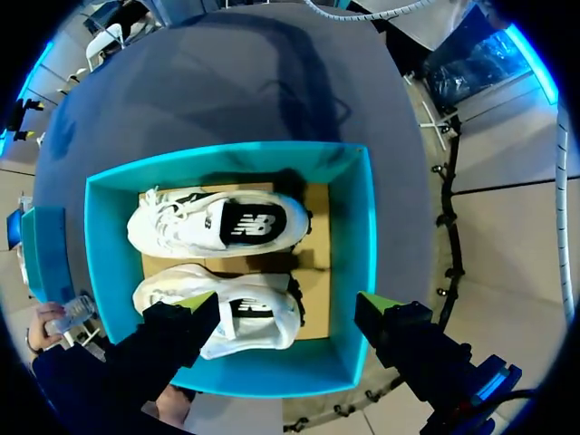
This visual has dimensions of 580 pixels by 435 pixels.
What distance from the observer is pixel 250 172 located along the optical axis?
0.798ft

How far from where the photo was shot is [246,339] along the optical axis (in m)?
0.221

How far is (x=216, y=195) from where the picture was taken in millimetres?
199

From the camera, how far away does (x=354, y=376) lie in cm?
17.5

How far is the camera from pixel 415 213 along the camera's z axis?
32.3 centimetres

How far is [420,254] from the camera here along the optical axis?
0.324 m

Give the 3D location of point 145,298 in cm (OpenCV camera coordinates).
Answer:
(-22.9, 12.3, 22.6)

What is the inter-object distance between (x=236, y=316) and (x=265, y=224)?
0.485 ft

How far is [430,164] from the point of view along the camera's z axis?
3.793 ft

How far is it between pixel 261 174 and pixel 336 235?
138 millimetres

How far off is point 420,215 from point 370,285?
0.253 m

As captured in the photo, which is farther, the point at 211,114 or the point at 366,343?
the point at 211,114

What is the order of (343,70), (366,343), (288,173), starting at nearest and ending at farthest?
(366,343), (288,173), (343,70)

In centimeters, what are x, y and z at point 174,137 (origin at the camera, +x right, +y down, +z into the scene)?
(-22.1, -16.4, 29.7)

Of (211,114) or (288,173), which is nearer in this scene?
(288,173)

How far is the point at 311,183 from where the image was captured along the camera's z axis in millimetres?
306

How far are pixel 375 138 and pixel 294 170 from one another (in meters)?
0.203

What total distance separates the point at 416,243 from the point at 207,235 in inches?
14.52

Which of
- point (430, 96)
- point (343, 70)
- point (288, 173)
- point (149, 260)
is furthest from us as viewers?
point (430, 96)

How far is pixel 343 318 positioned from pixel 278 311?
0.105 meters

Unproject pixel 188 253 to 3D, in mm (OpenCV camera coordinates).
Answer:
(-124, 39, 214)

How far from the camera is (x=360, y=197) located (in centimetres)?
19.0

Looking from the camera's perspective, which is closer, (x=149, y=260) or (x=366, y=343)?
(x=366, y=343)
